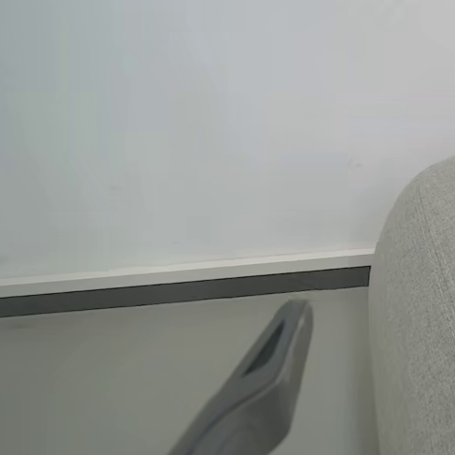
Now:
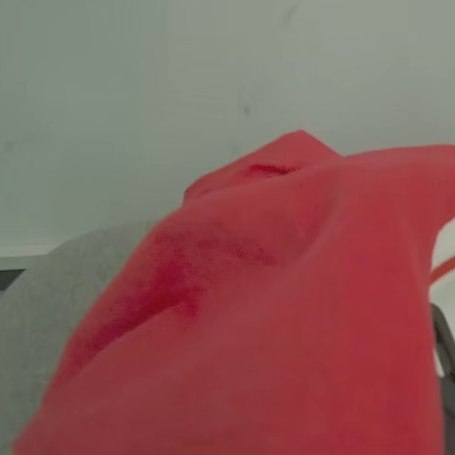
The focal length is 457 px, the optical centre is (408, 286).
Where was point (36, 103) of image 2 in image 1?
[322, 120]
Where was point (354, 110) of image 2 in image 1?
out of view
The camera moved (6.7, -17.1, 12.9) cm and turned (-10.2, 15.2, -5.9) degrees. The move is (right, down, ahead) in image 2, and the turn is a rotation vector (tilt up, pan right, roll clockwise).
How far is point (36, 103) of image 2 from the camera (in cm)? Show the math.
Match in image 1: (322, 120)
Lens distortion: too large to triangulate
Estimated depth ≈ 33.7 cm
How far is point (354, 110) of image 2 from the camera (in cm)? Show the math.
Match in image 1: out of view, so can't triangulate
Estimated depth ≈ 40.7 cm
